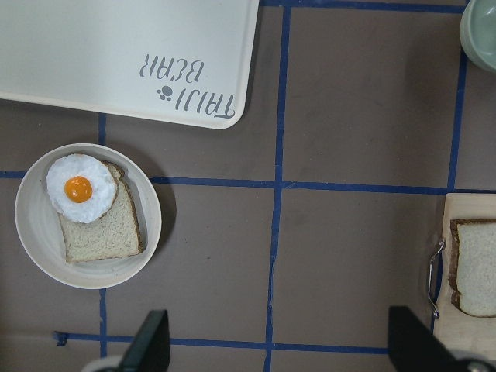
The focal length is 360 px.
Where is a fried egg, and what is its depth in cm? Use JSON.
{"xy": [81, 186], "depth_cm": 47.1}
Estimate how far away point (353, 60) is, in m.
0.47
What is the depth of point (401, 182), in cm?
49.4
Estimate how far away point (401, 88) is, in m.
0.48
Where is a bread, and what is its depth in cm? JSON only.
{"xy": [473, 270], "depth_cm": 48.3}
